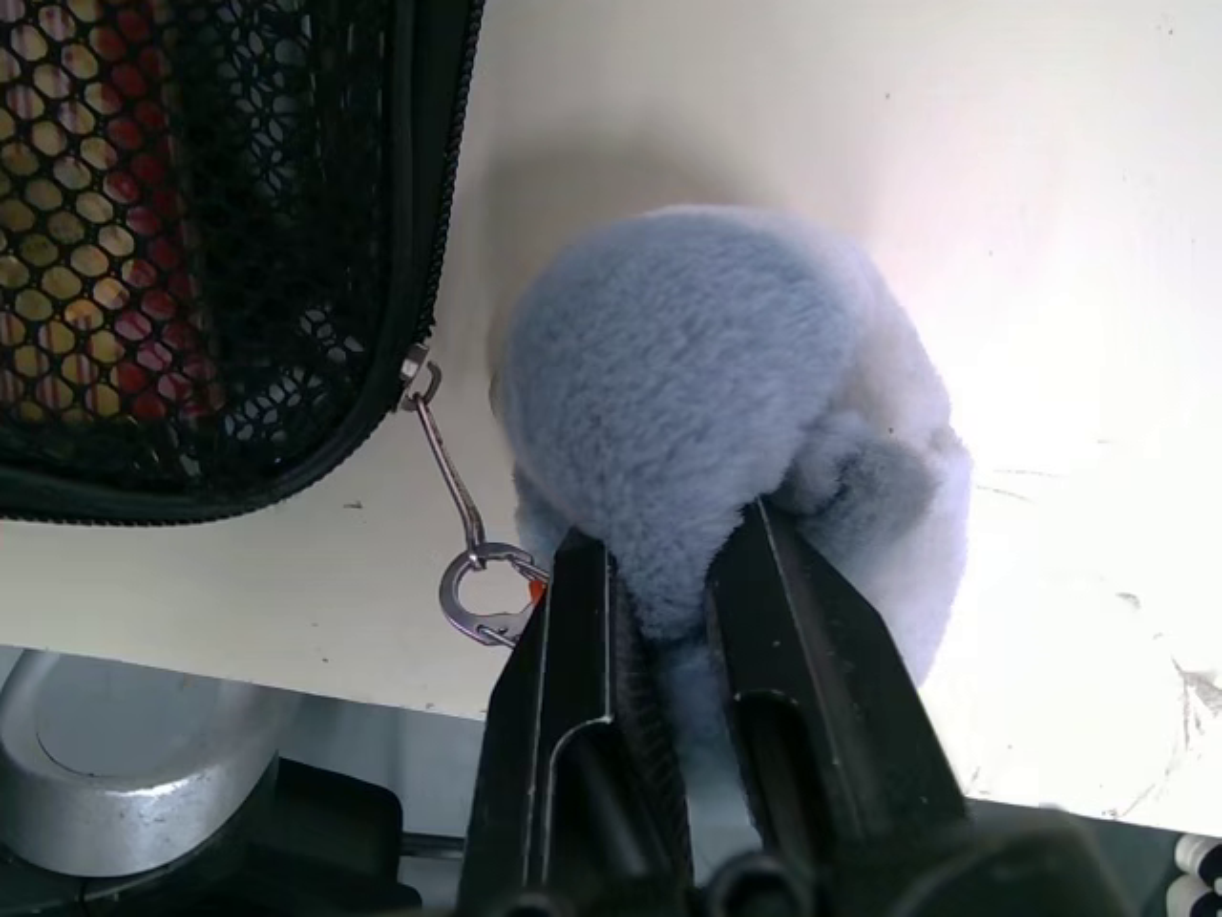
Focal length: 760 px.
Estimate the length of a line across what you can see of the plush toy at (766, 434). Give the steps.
Real span ≈ 6.2 cm
Opposite edges: (497, 389), (970, 469)
Apparent span = √((970 - 497)² + (469 - 389)²) = 480 px
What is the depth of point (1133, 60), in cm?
14.4
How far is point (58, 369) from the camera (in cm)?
11.1
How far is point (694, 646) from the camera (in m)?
0.08
